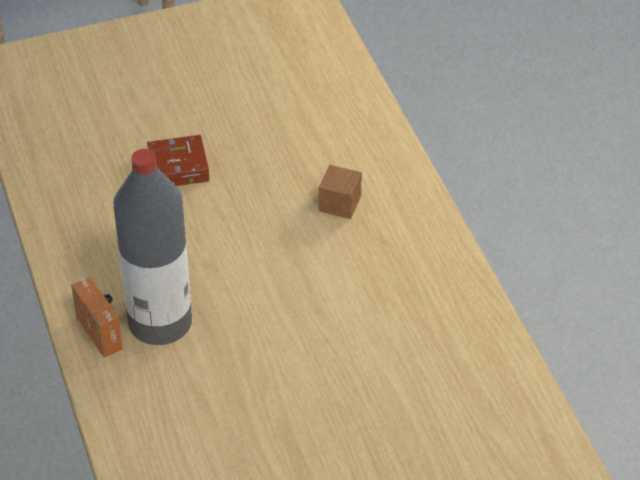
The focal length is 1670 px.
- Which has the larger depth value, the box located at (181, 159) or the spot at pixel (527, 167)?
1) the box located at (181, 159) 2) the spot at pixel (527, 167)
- 2)
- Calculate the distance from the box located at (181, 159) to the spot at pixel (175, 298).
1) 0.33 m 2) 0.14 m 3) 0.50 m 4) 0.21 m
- 1)
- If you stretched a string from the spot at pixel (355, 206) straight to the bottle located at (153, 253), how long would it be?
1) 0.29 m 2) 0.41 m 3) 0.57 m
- 2)
